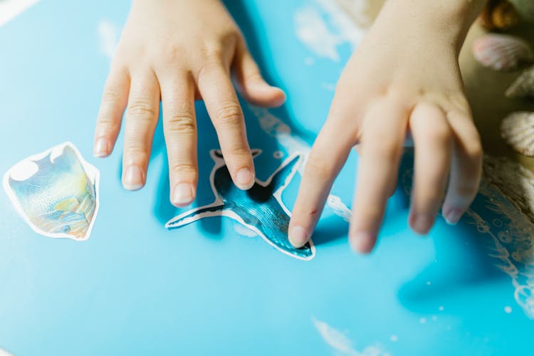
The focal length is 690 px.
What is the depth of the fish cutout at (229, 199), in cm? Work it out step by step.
Edges: (165, 226), (302, 156)
Actual size ≈ 7.3 cm
Size in pixels = √((302 − 165)² + (226 − 156)²) = 154 px
Depth = focal length × actual size ÷ size in pixels = 690 × 7.3 ÷ 154 = 32.7 cm
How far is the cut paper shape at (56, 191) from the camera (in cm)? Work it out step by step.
Edges: (65, 142), (65, 238)
Actual size ≈ 4.7 cm
Size in pixels = 238 − 142 = 96 px
Depth = focal length × actual size ÷ size in pixels = 690 × 4.7 ÷ 96 = 33.8 cm
